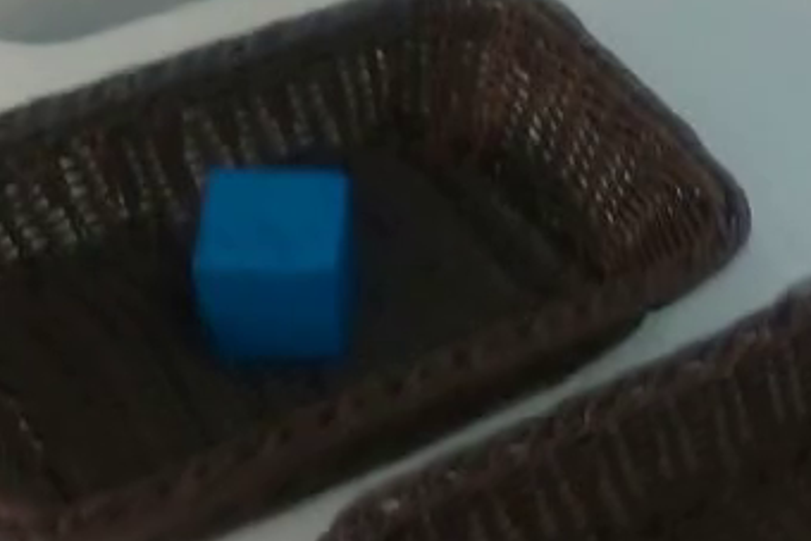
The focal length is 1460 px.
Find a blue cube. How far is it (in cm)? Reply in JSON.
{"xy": [273, 263], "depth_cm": 49.5}
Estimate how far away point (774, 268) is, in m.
0.59
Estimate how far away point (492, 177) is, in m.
0.60
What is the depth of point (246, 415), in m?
0.52
